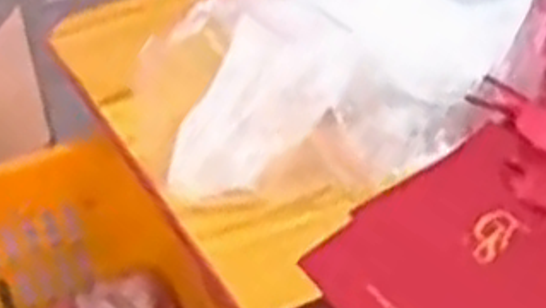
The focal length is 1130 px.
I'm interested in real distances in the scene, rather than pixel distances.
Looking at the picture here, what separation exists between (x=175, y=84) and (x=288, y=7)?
0.361 ft

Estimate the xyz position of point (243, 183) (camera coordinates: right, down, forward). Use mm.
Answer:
(-21, 22, 836)

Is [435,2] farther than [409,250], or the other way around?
[435,2]

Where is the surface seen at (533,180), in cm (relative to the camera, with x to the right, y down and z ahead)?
(13.8, 1.4, 59.3)

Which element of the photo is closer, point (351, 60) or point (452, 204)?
point (452, 204)

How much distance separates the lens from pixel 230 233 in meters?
0.843

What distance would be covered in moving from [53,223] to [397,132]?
1.344 feet

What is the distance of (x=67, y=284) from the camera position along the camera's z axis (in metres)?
1.146

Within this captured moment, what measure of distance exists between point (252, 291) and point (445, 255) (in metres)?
0.275

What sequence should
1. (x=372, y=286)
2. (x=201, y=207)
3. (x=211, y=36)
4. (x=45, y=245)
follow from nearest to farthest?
(x=372, y=286) < (x=201, y=207) < (x=211, y=36) < (x=45, y=245)

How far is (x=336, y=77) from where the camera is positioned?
0.863 metres

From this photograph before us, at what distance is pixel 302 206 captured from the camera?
2.774 ft

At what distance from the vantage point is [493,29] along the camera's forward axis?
889 millimetres

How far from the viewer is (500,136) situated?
0.624 metres

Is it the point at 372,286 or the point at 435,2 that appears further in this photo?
the point at 435,2

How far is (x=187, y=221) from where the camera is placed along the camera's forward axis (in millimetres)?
845

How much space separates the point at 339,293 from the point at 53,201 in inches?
21.98

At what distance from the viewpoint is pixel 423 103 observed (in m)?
0.867

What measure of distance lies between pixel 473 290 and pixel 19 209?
631 millimetres

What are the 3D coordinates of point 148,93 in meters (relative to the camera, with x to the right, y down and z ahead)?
(-0.094, -0.046, 0.862)

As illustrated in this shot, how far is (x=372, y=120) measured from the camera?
84.6 centimetres

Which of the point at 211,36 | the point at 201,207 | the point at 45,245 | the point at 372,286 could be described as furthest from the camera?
the point at 45,245

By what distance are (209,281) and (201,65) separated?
0.617 ft
